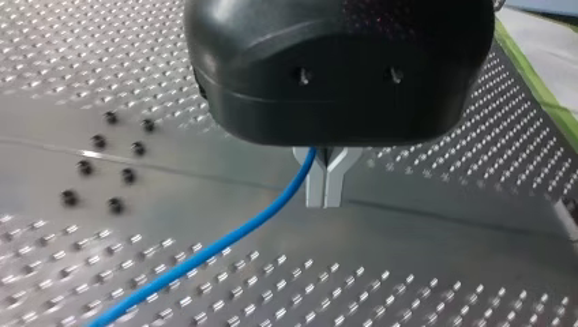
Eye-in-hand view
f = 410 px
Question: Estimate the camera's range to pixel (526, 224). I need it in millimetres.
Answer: Close to 397mm.

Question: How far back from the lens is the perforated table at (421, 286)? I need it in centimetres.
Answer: Estimated at 31.1cm.

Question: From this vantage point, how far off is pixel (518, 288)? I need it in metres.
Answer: That's 0.336m.

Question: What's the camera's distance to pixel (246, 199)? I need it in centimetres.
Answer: It's about 32.5cm away.

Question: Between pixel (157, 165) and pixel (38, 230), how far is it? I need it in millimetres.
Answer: ~94mm

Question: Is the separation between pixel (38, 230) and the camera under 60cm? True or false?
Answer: true

